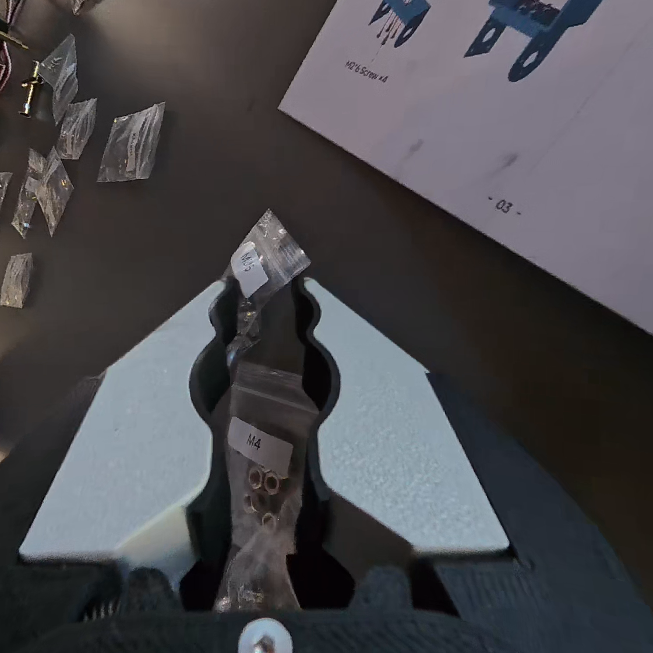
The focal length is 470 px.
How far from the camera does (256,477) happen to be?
0.155m

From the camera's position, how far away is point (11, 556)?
0.059 meters

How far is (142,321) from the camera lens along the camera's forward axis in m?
0.217

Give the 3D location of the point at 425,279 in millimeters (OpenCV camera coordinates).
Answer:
(26, -13, 132)

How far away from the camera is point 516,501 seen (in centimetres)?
7.4

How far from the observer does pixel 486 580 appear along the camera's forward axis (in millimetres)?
64

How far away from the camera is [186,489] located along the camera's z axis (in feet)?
0.229

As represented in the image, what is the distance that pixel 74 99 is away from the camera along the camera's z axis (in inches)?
12.45

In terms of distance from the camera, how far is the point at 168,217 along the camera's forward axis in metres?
0.216

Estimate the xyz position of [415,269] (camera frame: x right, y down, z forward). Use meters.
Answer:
(0.023, -0.016, 0.134)

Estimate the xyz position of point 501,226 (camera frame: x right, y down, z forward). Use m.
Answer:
(0.040, -0.023, 0.115)

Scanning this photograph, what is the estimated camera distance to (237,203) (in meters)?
0.186

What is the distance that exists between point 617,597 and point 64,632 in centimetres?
6.6
